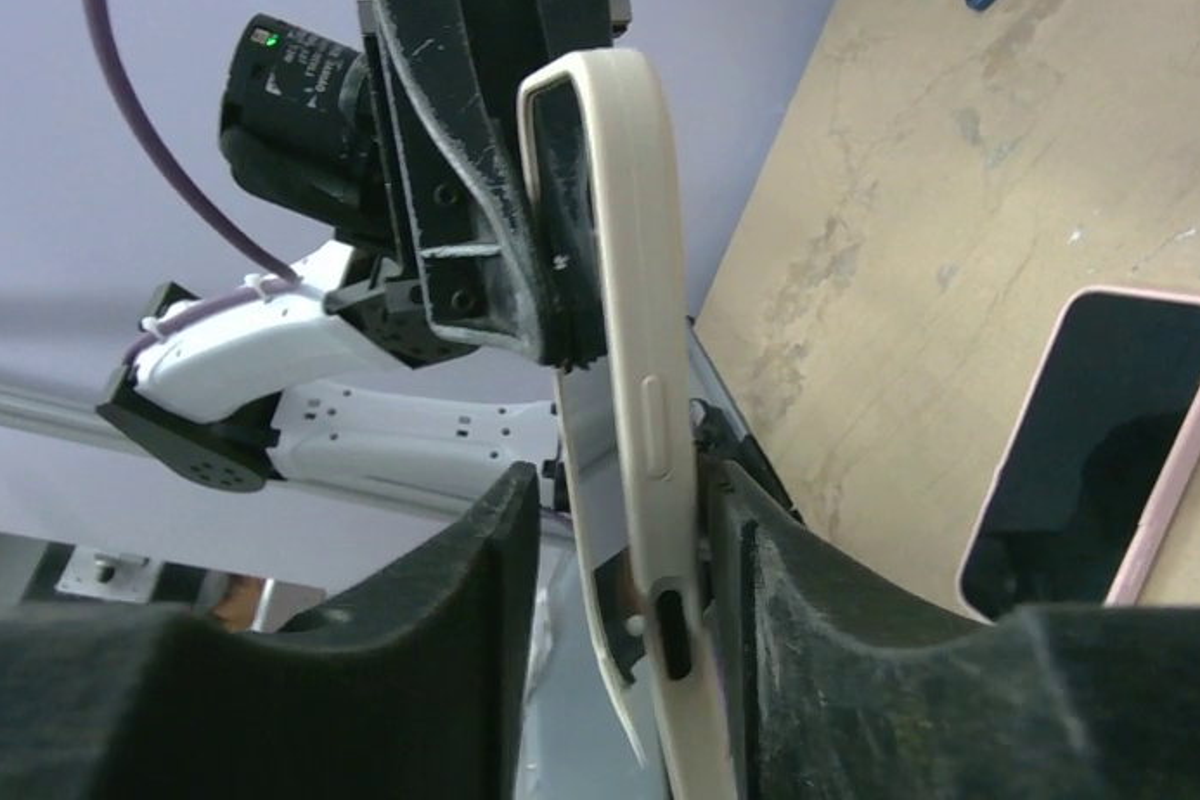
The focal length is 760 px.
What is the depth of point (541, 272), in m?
0.161
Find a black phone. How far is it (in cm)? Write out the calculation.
Position in the image: (1147, 348)
Endpoints: (1018, 426), (1182, 492)
Apparent span = sqrt((1182 - 1018)^2 + (492 - 426)^2) = 177 px
Physical span ≈ 7.1 cm
Distance = focal length * physical span / apparent span = 760 * 7.1 / 177 = 30.5 cm
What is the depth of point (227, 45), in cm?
63.4
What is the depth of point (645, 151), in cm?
10.8
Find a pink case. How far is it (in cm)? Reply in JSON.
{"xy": [1162, 501], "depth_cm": 26.4}
